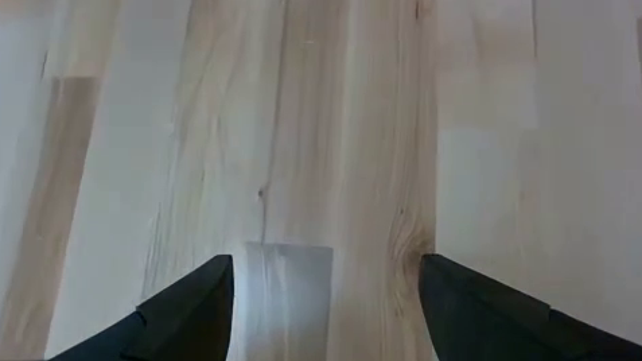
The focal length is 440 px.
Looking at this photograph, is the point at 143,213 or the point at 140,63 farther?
the point at 140,63

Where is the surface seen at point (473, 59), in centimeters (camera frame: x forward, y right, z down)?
(21.5, 7.2, -5.7)

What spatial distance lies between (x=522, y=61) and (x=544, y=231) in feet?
0.263

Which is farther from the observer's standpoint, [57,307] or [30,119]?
[30,119]

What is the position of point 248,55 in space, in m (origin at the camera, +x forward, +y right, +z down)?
(0.226, -0.038, -0.064)

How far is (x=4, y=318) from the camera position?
0.195 meters

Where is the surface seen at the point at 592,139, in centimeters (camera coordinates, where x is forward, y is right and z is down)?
(19.9, 11.8, -1.8)

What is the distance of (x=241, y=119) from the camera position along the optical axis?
216mm

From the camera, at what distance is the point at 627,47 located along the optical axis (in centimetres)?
21.1

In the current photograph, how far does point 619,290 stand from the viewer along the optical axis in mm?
180

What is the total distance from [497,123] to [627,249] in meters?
0.073

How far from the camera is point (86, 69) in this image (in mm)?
233

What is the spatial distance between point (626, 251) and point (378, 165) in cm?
10.5

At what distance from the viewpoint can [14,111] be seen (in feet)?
0.752

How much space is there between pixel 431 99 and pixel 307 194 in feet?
0.242

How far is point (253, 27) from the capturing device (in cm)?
23.1

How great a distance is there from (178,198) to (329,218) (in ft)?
0.242

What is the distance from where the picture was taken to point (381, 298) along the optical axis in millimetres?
186

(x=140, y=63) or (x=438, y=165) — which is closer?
(x=438, y=165)

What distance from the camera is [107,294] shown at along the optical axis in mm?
195

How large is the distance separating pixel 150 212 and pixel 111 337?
15.3 cm
